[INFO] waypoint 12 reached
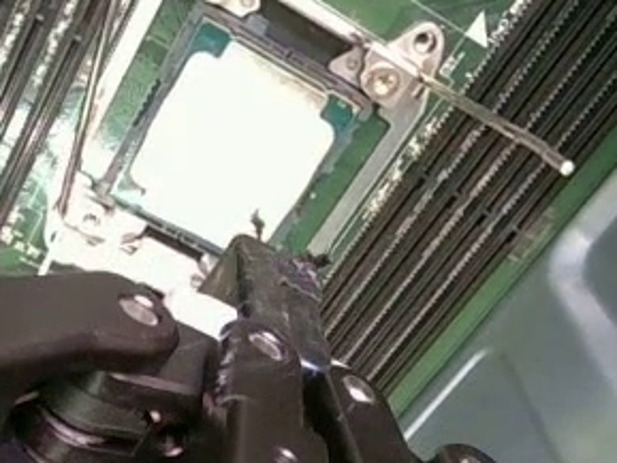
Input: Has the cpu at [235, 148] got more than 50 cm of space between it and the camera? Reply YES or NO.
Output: NO
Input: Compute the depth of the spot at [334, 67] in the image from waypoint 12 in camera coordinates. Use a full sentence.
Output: The spot at [334, 67] in the image from waypoint 12 appears at a camera distance of 21.8 cm.
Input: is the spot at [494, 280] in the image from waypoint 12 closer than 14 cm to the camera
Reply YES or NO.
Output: NO
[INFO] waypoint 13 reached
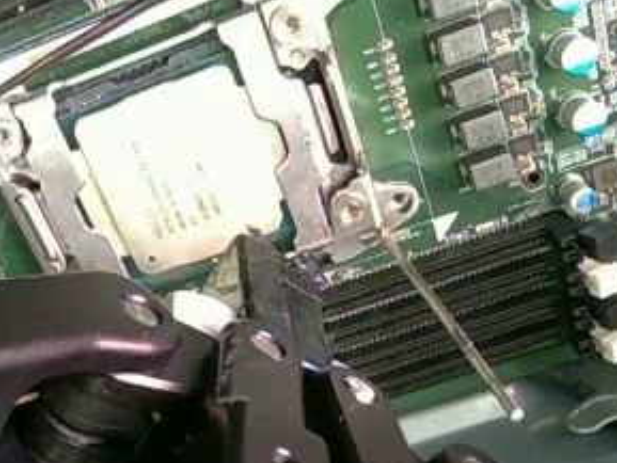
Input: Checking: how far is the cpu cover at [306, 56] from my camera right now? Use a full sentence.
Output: The z-distance from the camera to the cpu cover at [306, 56] is 19.4 cm.
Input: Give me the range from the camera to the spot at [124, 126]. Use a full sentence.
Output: In this image, the depth of the spot at [124, 126] is roughly 19.2 cm.
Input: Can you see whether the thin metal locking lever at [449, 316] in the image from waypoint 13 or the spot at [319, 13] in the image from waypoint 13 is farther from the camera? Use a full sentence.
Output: Comparing the thin metal locking lever at [449, 316] in the image from waypoint 13 with the spot at [319, 13] in the image from waypoint 13, the object at greater depth is the thin metal locking lever at [449, 316] in the image from waypoint 13.
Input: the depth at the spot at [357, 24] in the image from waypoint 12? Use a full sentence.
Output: The z-distance from the camera to the spot at [357, 24] in the image from waypoint 12 is 21.6 cm.
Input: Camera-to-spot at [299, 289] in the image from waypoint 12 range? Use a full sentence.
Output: The depth at the spot at [299, 289] in the image from waypoint 12 is 15.8 cm.
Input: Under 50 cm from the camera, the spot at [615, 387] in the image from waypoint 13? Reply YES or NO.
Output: YES
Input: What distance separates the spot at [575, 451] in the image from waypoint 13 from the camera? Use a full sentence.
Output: From the lens, the spot at [575, 451] in the image from waypoint 13 is about 22.0 cm away.
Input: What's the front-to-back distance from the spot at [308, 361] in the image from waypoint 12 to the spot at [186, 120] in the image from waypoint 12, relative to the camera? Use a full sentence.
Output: The depth of the spot at [186, 120] in the image from waypoint 12 minus the depth of the spot at [308, 361] in the image from waypoint 12 comes out to 7.8 cm.
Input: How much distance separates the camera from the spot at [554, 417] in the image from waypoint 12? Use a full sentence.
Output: The depth at the spot at [554, 417] in the image from waypoint 12 is 20.9 cm.
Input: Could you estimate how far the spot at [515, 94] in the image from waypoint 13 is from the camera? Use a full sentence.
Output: The range from the camera to the spot at [515, 94] in the image from waypoint 13 is 20.8 cm.
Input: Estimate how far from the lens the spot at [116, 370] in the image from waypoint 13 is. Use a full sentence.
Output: The spot at [116, 370] in the image from waypoint 13 has a depth from the camera of 10.6 cm.
